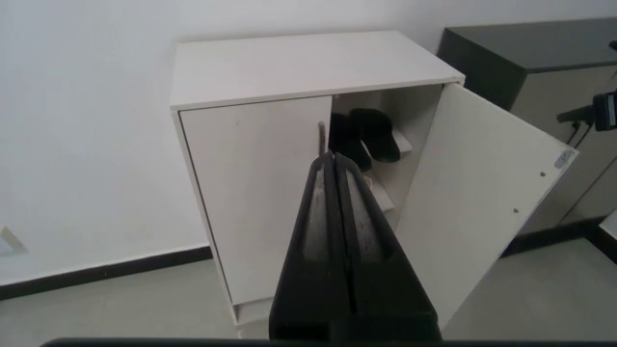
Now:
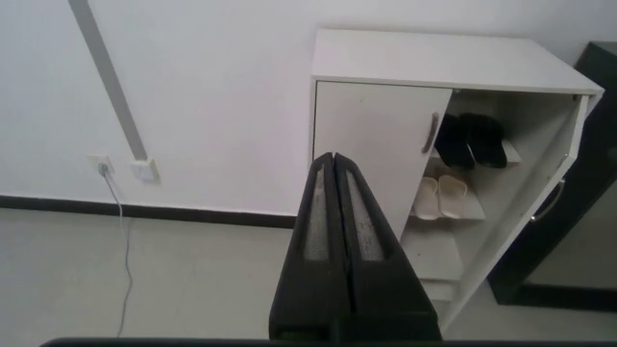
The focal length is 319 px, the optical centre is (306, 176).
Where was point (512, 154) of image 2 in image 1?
[403, 144]
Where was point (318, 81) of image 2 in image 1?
[180, 111]
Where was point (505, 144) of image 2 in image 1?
[396, 134]
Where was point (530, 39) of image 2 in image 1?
[396, 30]
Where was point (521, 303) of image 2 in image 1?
hidden
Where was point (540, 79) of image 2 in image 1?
[411, 72]
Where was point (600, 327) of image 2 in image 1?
[501, 272]
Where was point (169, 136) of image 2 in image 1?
[21, 195]
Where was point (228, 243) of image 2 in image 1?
[136, 296]
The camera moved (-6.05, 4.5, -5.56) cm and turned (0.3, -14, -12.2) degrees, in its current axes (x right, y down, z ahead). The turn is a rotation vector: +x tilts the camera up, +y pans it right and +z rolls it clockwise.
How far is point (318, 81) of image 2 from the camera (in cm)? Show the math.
Match in image 1: (180, 111)
Lens distortion: small
Corrected for the turn = (180, 111) rotated by (-0.3, 14, 12.2) degrees = (278, 101)
Disparity in x = 278 - 318 = -40 px
Pixels from centre = 278 - 306 = -28 px
Depth = (focal length * move right - pixels from centre * move ahead) / disparity = (319 * (-6.05) - (-28) * (-5.56)) / (-40) = (-1929.95 - 155.68) / (-40) = -2085.63 / (-40) = 52.1 cm
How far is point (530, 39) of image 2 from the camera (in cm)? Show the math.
Match in image 1: (396, 30)
Lens distortion: small
Corrected for the turn = (396, 30) rotated by (-0.3, 14, 12.2) degrees = (521, 48)
Disparity in x = 521 - 530 = -9 px, too small to triangulate
Depth by eye ≈ 71.0 cm
